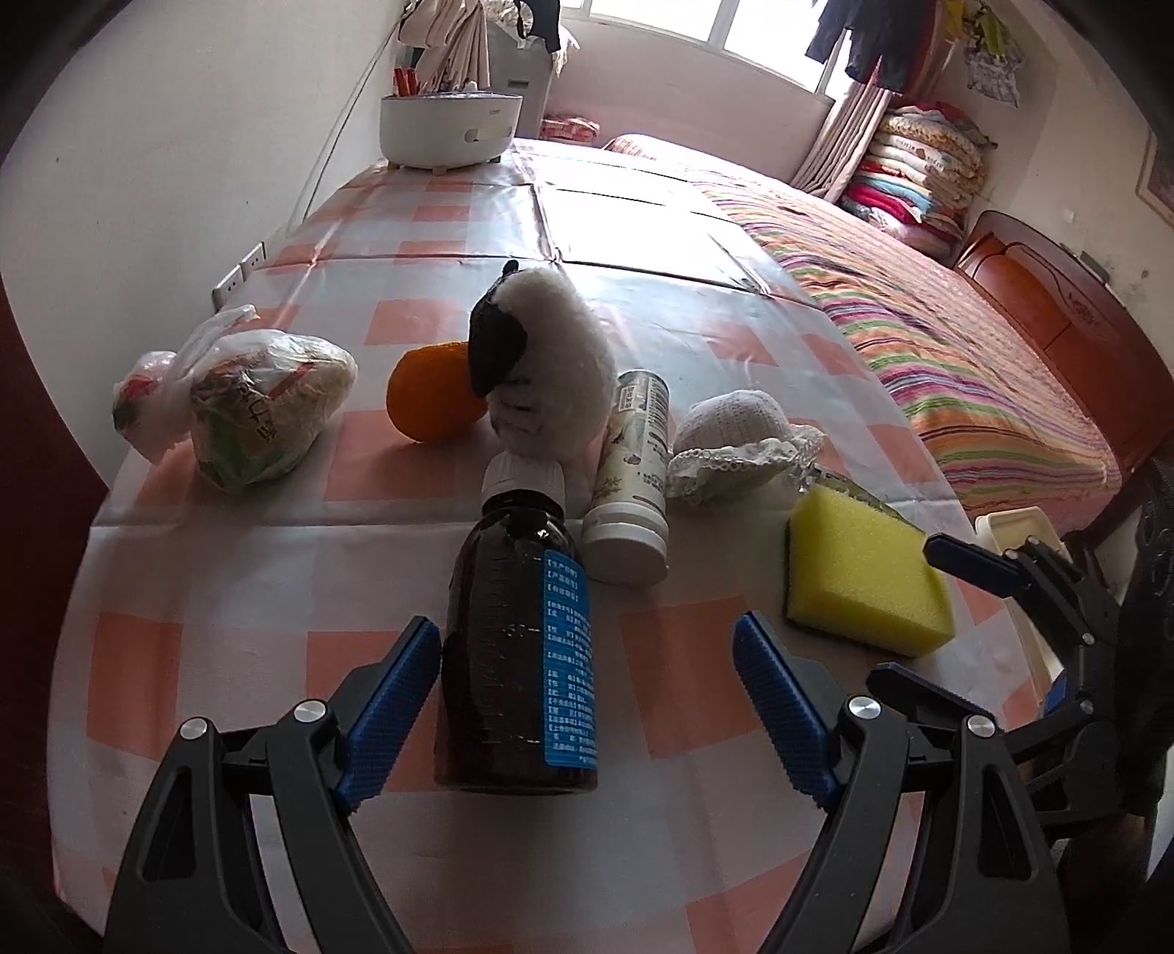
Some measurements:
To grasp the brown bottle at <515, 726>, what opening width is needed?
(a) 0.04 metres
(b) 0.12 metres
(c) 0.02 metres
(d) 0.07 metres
(a) 0.04 metres
